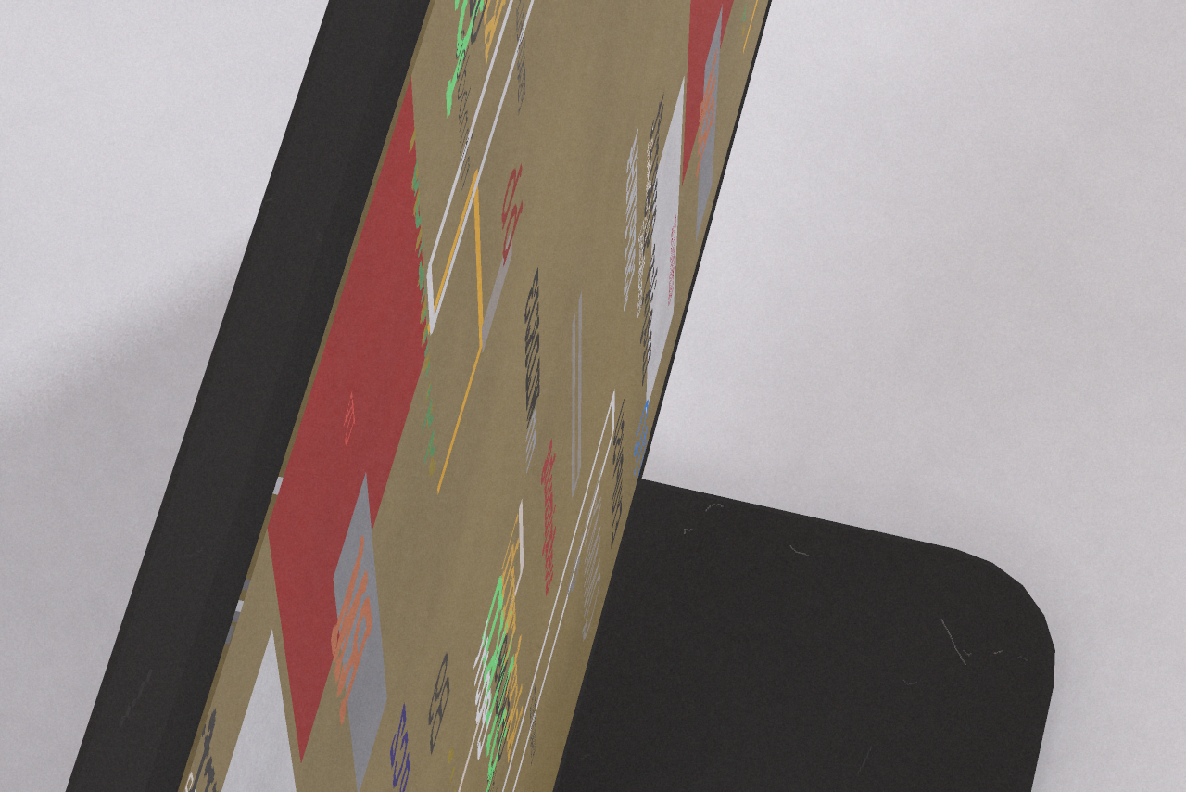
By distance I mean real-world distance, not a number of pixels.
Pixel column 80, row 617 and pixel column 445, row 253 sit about 419 millimeters from each other.
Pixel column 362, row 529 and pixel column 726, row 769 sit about 402 millimeters from each other.
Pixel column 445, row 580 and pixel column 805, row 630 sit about 343 millimeters from each other.
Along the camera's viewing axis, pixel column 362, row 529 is 443 millimeters out.
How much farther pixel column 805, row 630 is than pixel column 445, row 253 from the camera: 393 millimeters.
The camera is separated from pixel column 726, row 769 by 837 millimeters.
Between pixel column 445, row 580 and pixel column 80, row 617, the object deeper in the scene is pixel column 80, row 617.
